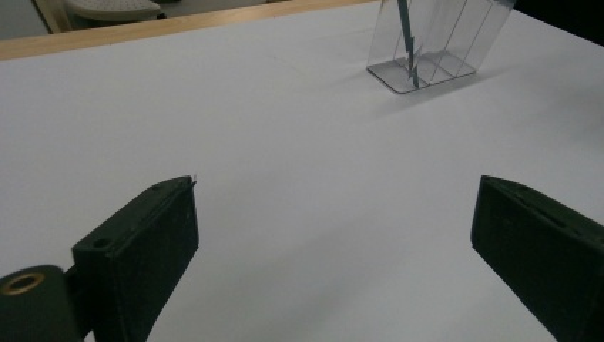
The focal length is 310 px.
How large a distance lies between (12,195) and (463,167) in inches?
12.80

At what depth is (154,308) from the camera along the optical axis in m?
0.071

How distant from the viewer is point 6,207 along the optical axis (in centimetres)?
19.4

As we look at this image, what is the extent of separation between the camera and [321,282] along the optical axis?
0.177 meters

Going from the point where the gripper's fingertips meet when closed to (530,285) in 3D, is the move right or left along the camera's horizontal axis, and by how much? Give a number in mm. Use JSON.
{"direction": "right", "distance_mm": 45}

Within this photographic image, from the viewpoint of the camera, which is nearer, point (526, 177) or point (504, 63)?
point (526, 177)

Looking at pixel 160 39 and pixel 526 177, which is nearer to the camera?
pixel 526 177

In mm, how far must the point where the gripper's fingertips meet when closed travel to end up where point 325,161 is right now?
130

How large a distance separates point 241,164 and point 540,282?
0.640 feet

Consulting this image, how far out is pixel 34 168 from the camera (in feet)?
0.711

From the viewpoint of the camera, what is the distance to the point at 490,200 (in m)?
0.087

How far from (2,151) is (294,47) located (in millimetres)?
285

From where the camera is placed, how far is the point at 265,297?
17.0 cm

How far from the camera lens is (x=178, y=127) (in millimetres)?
257

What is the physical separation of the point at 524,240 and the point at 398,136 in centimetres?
20.4

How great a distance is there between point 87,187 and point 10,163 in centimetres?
6.4

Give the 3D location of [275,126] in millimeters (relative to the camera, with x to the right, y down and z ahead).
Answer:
(-23, -39, 267)

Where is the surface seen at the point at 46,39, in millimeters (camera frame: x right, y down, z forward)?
(-309, -159, 370)

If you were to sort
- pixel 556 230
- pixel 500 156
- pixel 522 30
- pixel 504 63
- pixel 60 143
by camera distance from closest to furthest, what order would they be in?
pixel 556 230
pixel 60 143
pixel 500 156
pixel 504 63
pixel 522 30

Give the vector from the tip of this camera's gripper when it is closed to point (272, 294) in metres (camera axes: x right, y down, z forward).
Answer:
(-0.026, 0.061, 0.058)

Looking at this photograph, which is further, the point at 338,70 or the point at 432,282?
the point at 338,70

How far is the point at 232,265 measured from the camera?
18.0 cm

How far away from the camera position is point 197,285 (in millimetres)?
171

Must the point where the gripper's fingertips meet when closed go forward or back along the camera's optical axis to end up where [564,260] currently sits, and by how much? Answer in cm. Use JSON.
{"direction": "back", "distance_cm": 5.0}

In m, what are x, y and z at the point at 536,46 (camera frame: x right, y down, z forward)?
(0.323, -0.172, 0.423)

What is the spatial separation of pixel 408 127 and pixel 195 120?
0.615ft

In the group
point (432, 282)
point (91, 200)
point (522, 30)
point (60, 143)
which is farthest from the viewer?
point (522, 30)
